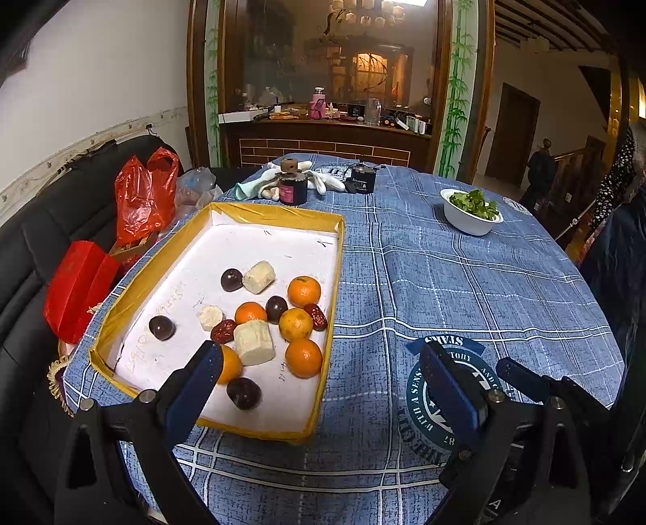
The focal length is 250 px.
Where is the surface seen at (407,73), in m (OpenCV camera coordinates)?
(0.475, -1.102, 0.994)

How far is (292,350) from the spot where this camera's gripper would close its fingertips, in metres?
0.083

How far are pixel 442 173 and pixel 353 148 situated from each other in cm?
59.1

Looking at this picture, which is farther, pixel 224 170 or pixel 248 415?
pixel 224 170

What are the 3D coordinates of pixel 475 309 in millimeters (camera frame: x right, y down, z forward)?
(208, 51, 287)

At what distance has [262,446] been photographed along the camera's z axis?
155 millimetres

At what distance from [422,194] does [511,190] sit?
4296 mm

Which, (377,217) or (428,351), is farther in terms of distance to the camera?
(377,217)

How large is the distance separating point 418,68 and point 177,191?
1410 mm

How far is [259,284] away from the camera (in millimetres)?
277

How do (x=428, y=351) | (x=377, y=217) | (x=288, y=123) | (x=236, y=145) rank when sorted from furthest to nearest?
(x=236, y=145), (x=288, y=123), (x=377, y=217), (x=428, y=351)

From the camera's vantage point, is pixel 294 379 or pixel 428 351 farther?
pixel 294 379

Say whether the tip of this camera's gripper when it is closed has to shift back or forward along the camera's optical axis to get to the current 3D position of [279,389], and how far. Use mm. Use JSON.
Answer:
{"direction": "forward", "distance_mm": 70}

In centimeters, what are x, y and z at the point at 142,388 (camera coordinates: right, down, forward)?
(-17.4, 11.3, 17.3)

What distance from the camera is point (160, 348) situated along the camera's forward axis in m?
0.212

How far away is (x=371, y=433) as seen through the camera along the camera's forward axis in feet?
0.519

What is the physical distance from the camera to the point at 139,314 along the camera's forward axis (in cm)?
23.7

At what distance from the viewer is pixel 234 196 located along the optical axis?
474 millimetres

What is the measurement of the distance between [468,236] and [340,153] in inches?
39.17

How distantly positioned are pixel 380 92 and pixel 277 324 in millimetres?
1417

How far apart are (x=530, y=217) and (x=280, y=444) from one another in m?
0.855

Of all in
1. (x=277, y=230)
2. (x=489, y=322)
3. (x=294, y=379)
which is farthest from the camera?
(x=277, y=230)

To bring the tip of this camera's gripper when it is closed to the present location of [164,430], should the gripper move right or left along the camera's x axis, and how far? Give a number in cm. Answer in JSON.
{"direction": "left", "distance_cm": 4.7}

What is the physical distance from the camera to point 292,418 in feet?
0.588

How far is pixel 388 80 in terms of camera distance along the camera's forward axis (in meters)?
1.052

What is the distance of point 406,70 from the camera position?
3.226ft

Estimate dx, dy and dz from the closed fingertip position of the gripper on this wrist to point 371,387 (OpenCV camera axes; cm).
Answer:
(4.2, 6.4, 6.1)
